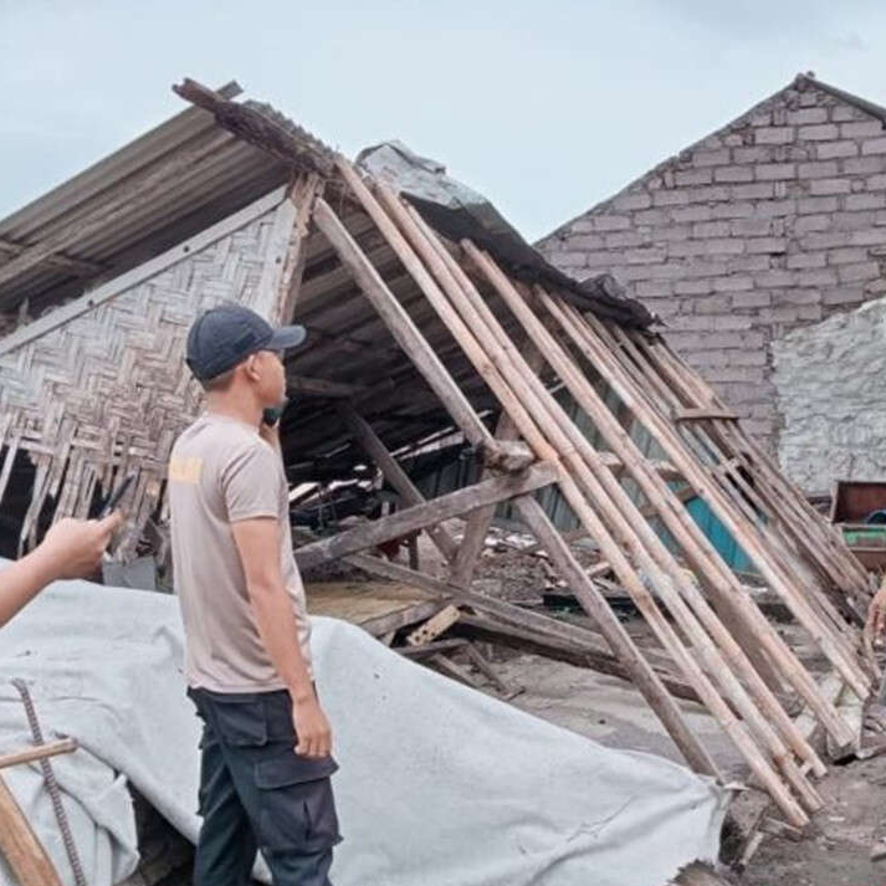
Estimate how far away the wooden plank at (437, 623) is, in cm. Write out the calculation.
Edges: (408, 646), (458, 608)
Real size ≈ 34.9 cm
Size in pixels = √((458 - 408)² + (646 - 608)²) = 63 px
Focal length ≈ 1230 px
Distance = focal length · real size / size in pixels = 1230 · 34.9 / 63 = 681.4 cm
